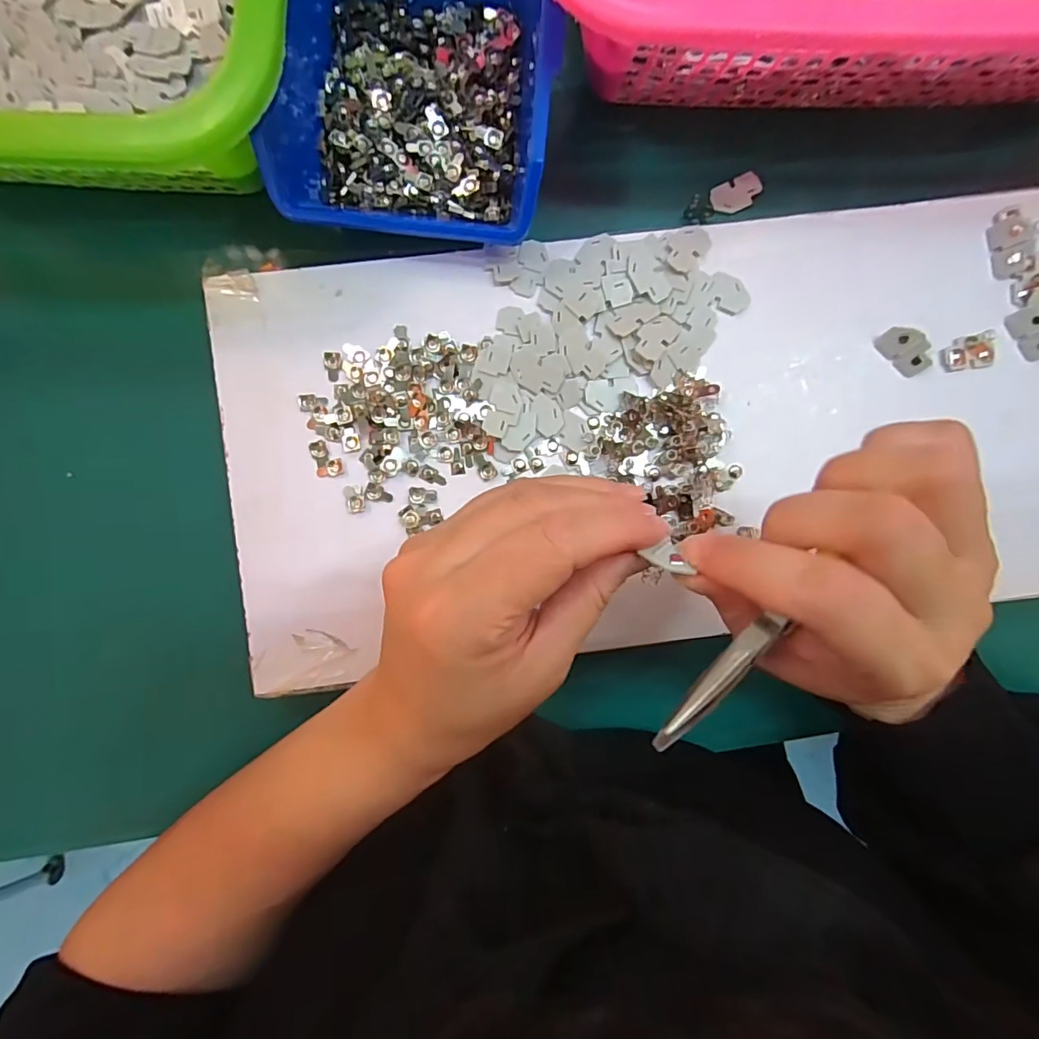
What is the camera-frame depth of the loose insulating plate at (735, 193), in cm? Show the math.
Edge pixels: (711, 206), (762, 182)
Actual span parallel to the image plane: about 3.0 cm
Apparent span = sqrt((762 - 711)^2 + (206 - 182)^2) = 56 px
Focal length: about 520 px
Depth = focal length * actual span / apparent span = 520 * 3.0 / 56 = 27.9 cm
